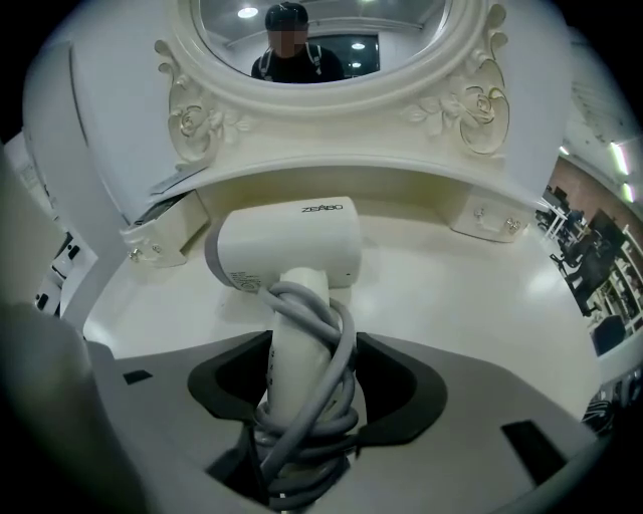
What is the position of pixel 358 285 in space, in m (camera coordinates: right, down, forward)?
(0.039, 0.029, 0.148)

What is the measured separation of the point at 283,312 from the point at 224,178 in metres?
0.19

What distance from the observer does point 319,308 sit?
3.81 inches

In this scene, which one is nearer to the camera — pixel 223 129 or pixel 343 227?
pixel 343 227

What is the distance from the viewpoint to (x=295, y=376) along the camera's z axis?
0.08m

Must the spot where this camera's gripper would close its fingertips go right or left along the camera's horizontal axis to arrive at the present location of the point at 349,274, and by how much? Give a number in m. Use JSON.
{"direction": "right", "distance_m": 0.031}

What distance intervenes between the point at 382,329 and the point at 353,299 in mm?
38

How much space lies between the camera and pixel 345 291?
14.5 cm

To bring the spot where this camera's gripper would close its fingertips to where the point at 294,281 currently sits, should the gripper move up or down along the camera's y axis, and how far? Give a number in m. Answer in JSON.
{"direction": "up", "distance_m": 0.035}

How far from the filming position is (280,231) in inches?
4.41

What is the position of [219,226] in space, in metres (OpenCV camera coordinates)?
(-0.089, -0.027, 0.120)

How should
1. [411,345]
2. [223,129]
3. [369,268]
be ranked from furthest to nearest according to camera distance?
1. [223,129]
2. [369,268]
3. [411,345]

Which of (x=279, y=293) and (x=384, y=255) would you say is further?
(x=384, y=255)

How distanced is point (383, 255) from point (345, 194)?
12.2cm

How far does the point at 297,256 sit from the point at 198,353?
0.284 ft

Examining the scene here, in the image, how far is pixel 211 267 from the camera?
11.6cm

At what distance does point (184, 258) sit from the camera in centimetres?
18.4

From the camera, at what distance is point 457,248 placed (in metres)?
0.17

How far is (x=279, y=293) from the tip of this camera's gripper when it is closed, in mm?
34

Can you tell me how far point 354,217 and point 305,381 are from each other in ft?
0.39

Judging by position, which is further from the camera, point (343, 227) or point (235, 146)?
point (235, 146)

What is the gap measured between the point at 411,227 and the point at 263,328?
230 mm

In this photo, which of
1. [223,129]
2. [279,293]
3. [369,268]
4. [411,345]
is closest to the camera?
[411,345]

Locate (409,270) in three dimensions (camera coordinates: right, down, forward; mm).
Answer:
(101, 16, 156)

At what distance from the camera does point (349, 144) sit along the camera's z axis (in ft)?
0.69

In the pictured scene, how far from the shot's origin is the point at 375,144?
0.661 feet

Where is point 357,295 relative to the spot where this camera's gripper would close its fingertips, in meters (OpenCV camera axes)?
(0.043, -0.015, 0.035)
